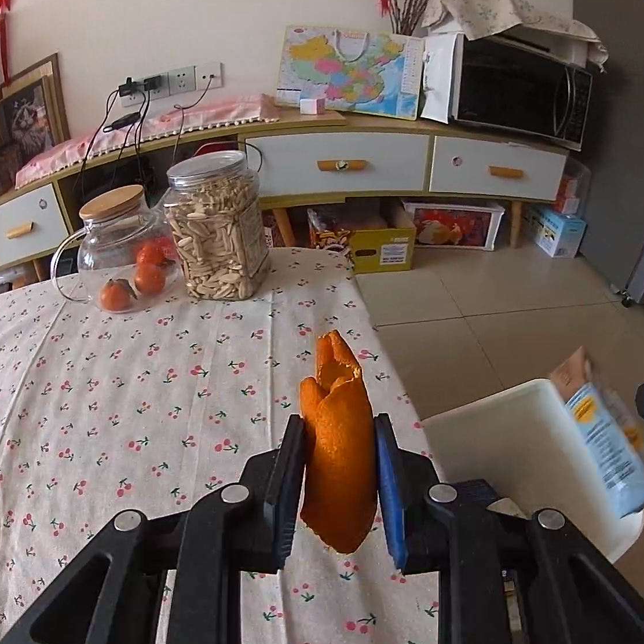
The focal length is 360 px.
Operator: width of the orange peel at 337,448 (cm)? Number only.
Robot: 2.0
Operator: Between the bin at 496,437 and the cherry-print cloth at 57,389, what's closest to the camera?
Robot: cherry-print cloth
